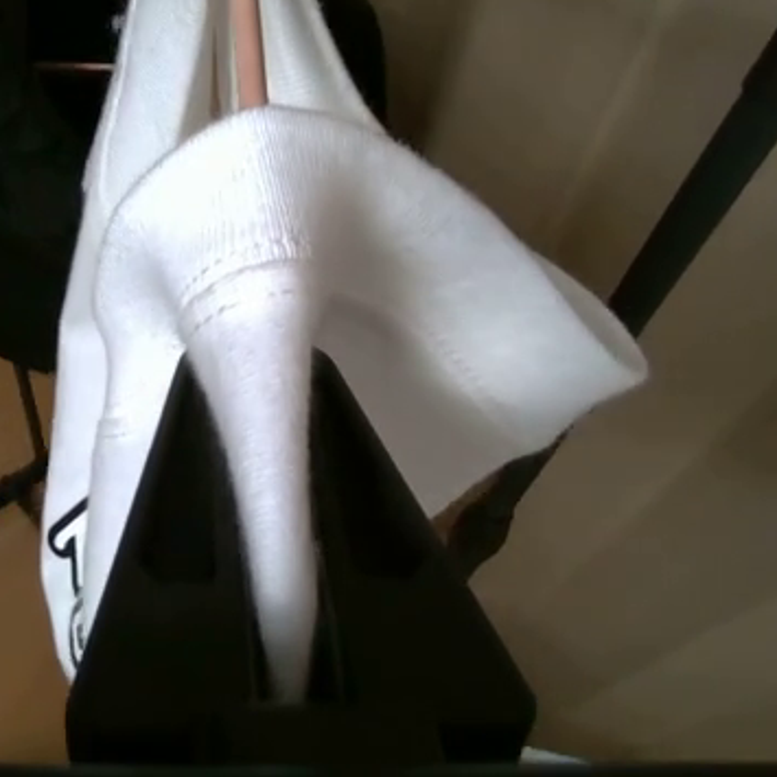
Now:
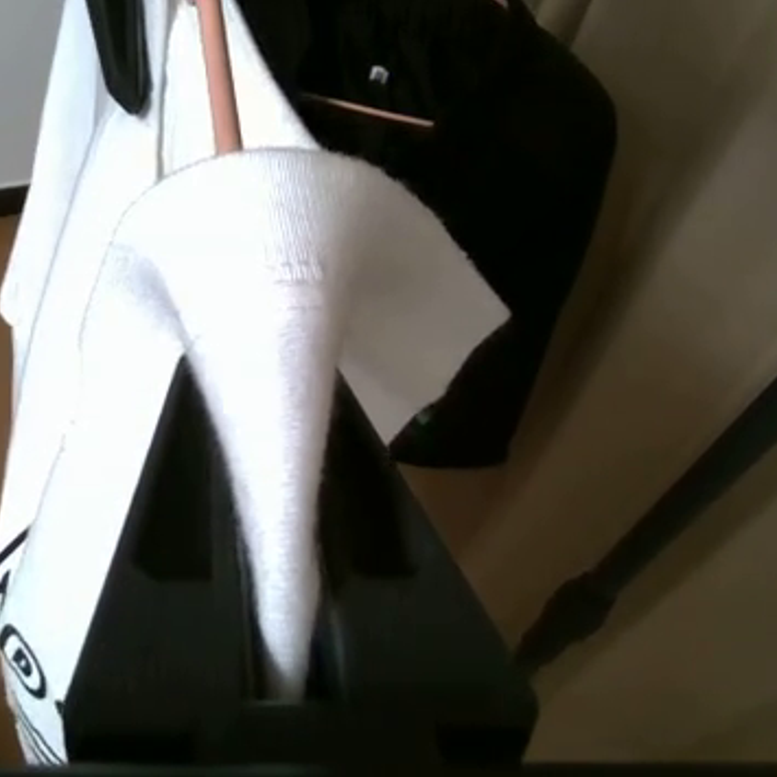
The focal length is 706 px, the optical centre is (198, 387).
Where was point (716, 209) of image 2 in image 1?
[494, 90]
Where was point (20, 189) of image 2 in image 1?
out of view
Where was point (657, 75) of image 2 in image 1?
out of view
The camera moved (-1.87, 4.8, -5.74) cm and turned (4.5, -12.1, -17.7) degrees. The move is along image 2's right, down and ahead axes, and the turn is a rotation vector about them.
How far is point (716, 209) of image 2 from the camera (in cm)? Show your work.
Same point in image 1: (494, 90)
Lens distortion: too large to triangulate
Depth by eye ≈ 53.5 cm
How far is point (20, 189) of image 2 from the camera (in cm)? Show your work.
Same point in image 1: out of view, so can't triangulate
Depth by eye ≈ 176.8 cm
